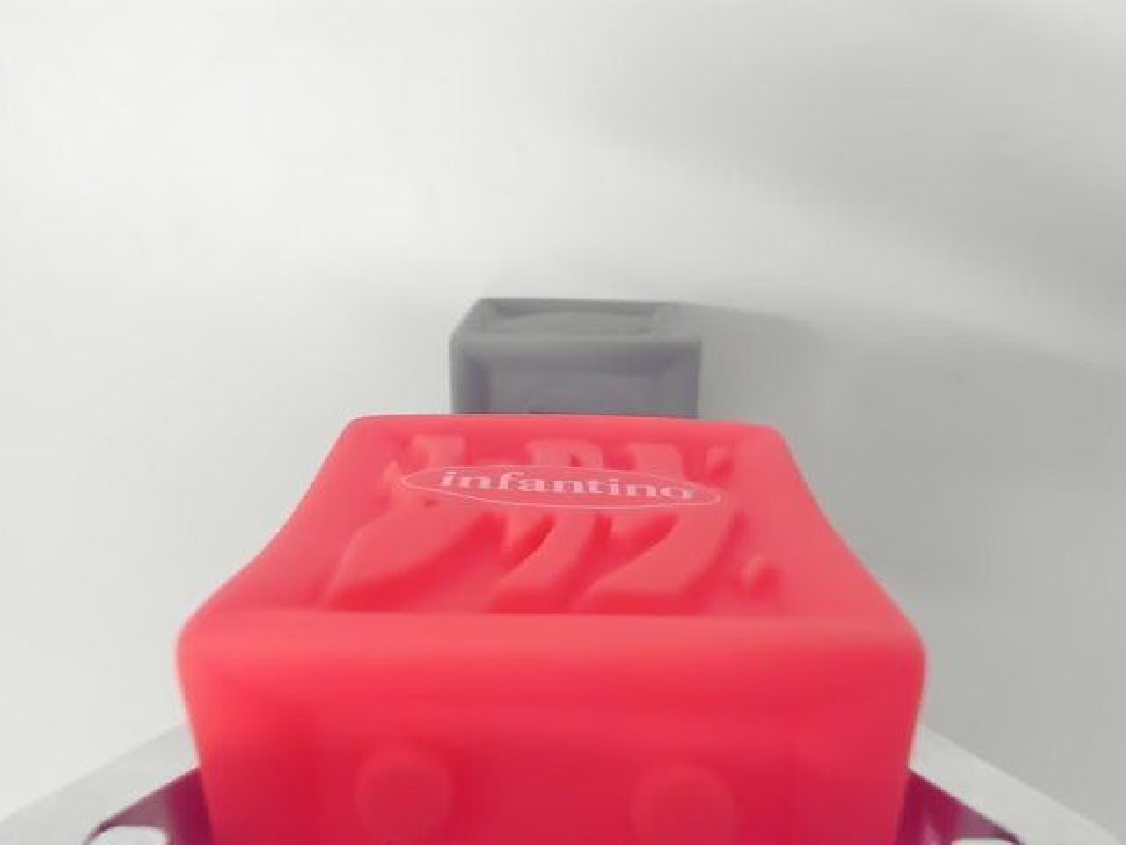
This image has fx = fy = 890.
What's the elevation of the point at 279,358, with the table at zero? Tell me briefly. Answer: Relative to the table, the height of the point at 279,358 is 0.00 meters.
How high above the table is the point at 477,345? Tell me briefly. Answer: Relative to the table, the height of the point at 477,345 is 0.05 meters.
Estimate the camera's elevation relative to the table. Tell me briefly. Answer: The lens's height over the table is 0.24 meters.
